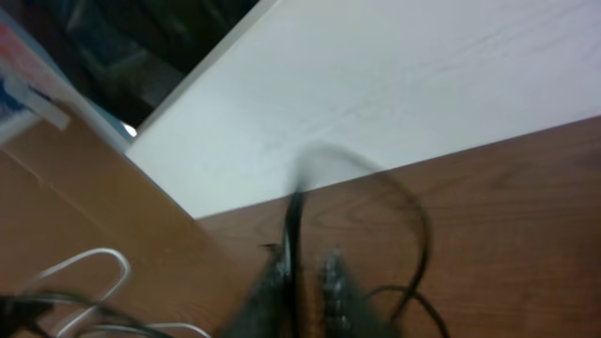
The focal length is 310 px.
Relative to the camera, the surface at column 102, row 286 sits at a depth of 938 millimeters.
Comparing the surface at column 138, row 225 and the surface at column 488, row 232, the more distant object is the surface at column 138, row 225.
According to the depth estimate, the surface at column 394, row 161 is 569 millimeters from the camera.
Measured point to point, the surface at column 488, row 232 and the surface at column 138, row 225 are 1047 millimeters apart.
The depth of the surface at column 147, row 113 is 1009 millimeters.
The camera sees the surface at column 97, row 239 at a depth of 957 millimeters.
